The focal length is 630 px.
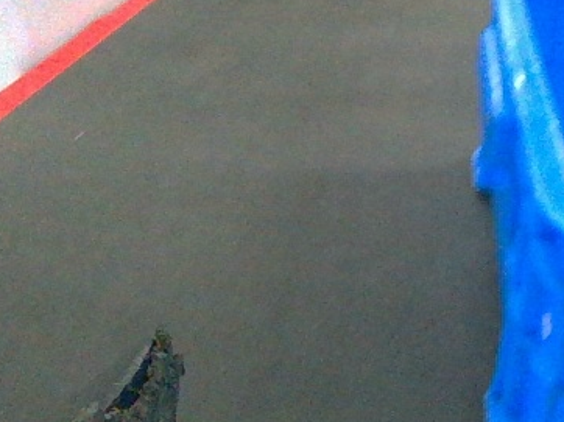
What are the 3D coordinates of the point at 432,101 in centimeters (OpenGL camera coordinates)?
(14.9, 10.9, -61.1)

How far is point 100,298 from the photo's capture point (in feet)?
1.385

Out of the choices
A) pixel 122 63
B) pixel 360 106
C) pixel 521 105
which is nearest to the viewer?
pixel 521 105

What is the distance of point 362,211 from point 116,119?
0.948 feet

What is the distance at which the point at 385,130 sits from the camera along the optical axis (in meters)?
0.571

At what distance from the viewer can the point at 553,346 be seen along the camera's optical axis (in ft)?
0.670

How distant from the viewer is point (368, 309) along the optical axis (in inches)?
15.09

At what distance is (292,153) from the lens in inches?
21.65

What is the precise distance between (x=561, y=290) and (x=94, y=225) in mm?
377

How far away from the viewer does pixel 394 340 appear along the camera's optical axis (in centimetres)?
36.0

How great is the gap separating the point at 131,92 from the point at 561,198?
574 mm

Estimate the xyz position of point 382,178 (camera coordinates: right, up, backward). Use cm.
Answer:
(8.2, 2.7, -50.3)

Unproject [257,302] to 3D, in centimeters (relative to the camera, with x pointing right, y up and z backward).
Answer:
(-1.4, -5.8, -40.0)

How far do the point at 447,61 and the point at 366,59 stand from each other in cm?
9.2

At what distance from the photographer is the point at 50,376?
37.5 cm

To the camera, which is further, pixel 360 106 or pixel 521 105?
pixel 360 106

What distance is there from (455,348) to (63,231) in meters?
0.300

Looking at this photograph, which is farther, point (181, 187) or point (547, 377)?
point (181, 187)

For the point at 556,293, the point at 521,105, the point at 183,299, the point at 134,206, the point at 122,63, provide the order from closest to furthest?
the point at 556,293
the point at 521,105
the point at 183,299
the point at 134,206
the point at 122,63

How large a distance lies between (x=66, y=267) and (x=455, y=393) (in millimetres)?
276

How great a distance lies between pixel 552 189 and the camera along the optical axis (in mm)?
184

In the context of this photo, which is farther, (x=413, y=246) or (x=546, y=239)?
(x=413, y=246)

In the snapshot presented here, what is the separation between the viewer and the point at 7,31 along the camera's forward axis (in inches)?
29.05
